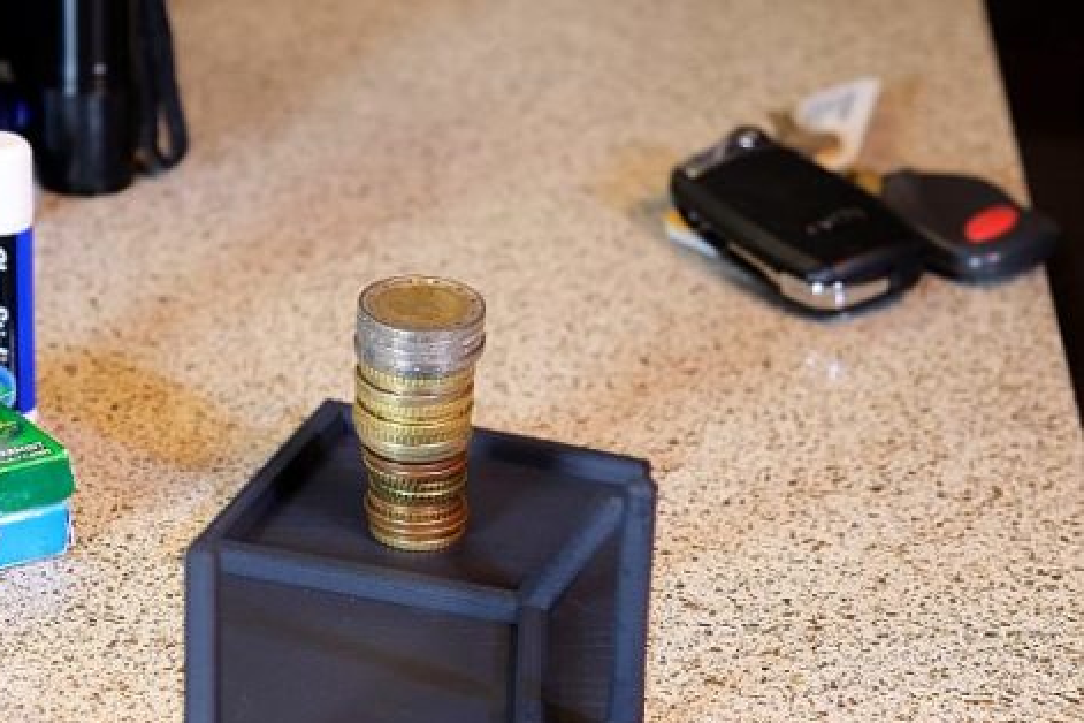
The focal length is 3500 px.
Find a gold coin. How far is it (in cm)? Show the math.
Pixel: (422, 305)
Opposite edges: (362, 300), (484, 309)
Apparent span = √((484 − 362)² + (309 − 300)²) = 122 px
Real span ≈ 2.6 cm
Depth = focal length × real span ÷ apparent span = 3500 × 2.6 ÷ 122 = 74.6 cm
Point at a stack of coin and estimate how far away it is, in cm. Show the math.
Pixel: (417, 406)
Opposite edges: (413, 549), (420, 277)
Apparent span = √((420 − 413)² + (549 − 277)²) = 272 px
Real span ≈ 5.8 cm
Depth = focal length × real span ÷ apparent span = 3500 × 5.8 ÷ 272 = 74.6 cm
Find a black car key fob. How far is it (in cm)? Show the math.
Pixel: (797, 224)
Opposite edges: (682, 164), (914, 282)
Apparent span = √((914 − 682)² + (282 − 164)²) = 260 px
Real span ≈ 6.8 cm
Depth = focal length × real span ÷ apparent span = 3500 × 6.8 ÷ 260 = 91.5 cm
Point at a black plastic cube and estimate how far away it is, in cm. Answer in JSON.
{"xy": [420, 659], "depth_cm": 74.7}
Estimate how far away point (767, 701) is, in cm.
75.9
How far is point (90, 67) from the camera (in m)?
0.930
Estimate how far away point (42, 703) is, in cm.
74.4
